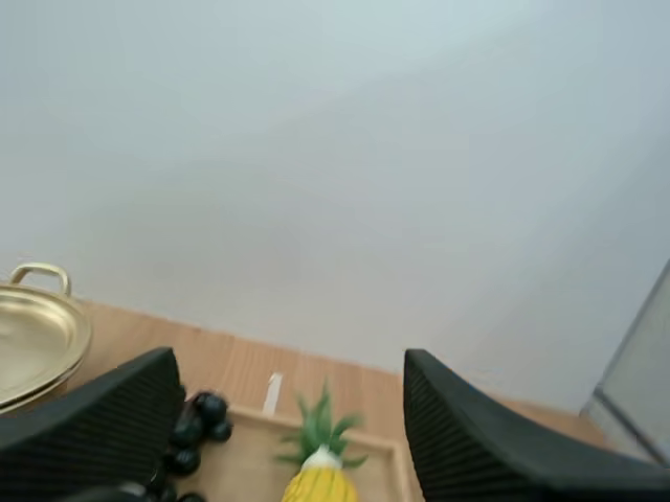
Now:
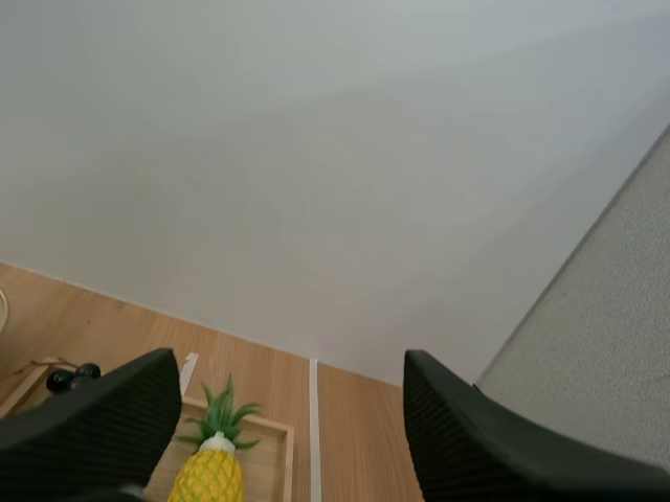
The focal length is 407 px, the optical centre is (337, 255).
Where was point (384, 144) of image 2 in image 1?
[455, 119]
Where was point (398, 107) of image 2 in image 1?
[465, 75]
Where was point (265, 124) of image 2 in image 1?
[326, 118]
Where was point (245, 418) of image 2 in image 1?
[345, 435]
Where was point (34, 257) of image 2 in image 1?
[112, 291]
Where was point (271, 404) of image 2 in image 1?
[368, 421]
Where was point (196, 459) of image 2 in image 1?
[300, 479]
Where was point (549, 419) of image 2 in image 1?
out of view
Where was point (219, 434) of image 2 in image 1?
[323, 448]
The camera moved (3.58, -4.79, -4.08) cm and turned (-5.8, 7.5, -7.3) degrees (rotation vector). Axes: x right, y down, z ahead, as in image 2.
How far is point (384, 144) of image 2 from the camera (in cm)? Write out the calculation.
In image 1: (455, 119)
Lens distortion: small
Without the rotation = (455, 119) rotated by (5.8, -7.5, 7.3) degrees = (421, 90)
Shift in y = 90 - 144 = -54 px
Pixels from centre = 90 - 255 = -165 px
Depth = (focal length * move down - pixels from centre * move ahead) / shift = (407 * (-4.79) - (-165) * (-4.08)) / (-54) = (-1949.53 - 673.2) / (-54) = -2622.73 / (-54) = 48.6 cm
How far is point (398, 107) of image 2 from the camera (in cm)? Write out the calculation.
In image 1: (465, 75)
Lens distortion: small
Without the rotation = (465, 75) rotated by (5.8, -7.5, 7.3) degrees = (438, 46)
Shift in y = 46 - 107 = -61 px
Pixels from centre = 46 - 255 = -209 px
Depth = (focal length * move down - pixels from centre * move ahead) / shift = (407 * (-4.79) - (-209) * (-4.08)) / (-61) = (-1949.53 - 852.72) / (-61) = -2802.25 / (-61) = 45.9 cm
